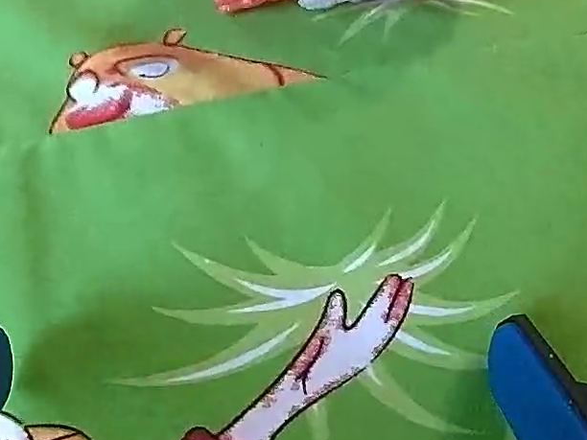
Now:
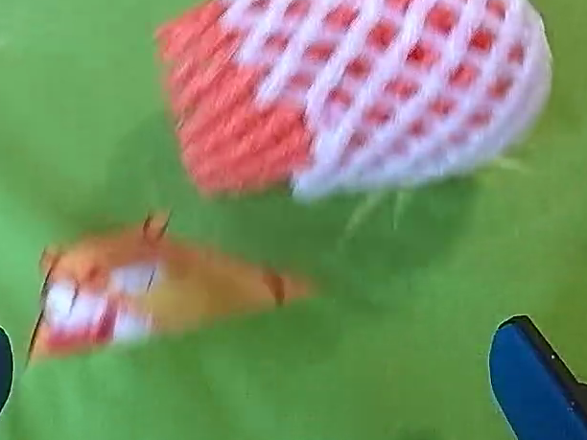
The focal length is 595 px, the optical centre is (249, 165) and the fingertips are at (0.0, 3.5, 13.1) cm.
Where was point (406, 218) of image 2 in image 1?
[395, 31]
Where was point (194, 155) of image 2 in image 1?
out of view
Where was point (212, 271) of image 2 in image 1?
[221, 66]
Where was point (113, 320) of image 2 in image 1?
[130, 99]
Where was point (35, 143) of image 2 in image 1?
out of view
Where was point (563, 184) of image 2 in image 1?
[540, 22]
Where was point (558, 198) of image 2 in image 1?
[536, 31]
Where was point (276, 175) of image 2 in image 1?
out of view
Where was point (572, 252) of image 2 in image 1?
[550, 70]
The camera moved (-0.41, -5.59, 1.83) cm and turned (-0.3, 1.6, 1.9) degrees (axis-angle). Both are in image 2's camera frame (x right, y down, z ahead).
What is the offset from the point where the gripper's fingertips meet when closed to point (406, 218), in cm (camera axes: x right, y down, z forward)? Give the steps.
Same point in image 1: (395, 31)
Lens distortion: small
With the camera's turn undone = (395, 31) rotated by (0.3, -1.6, -1.9) degrees = (373, 24)
Parallax in y = 24 − 218 = -194 px
Pixels from centre = 24 − 165 = -141 px
Depth = (focal length × move down − pixels from centre × move ahead) ÷ parallax = (595 × (-5.59) − (-141) × 1.83) ÷ (-194) = (-3326.05 − (-258.03)) ÷ (-194) = -3068.02 ÷ (-194) = 15.8 cm
Right of the camera = (x − centre x) × depth ÷ focal length = (406 − 249) × 15.8 ÷ 595 = 4.2 cm
Down from the camera = (y − centre y) × depth ÷ focal length = (218 − 165) × 15.8 ÷ 595 = 1.4 cm
Offset = (right, down, depth) − fingertips = (4.2, 1.4, 15.8) − (0.0, 3.5, 13.1) = (4.2, -2.1, 2.7) cm
Between the fingers? no
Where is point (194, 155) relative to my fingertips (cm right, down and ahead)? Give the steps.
Same point in image 1: out of view, so can't triangulate
Depth ≈ 13.7 cm
Right of the camera = (x − centre x) × depth ÷ focal length = (194 − 249) × 13.7 ÷ 595 = -1.3 cm
Down from the camera = (y − centre y) × depth ÷ focal length = (155 − 165) × 13.7 ÷ 595 = -0.2 cm
Offset = (right, down, depth) − fingertips = (-1.3, -0.2, 13.7) − (0.0, 3.5, 13.1) = (-1.3, -3.7, 0.6) cm
Between the fingers? no
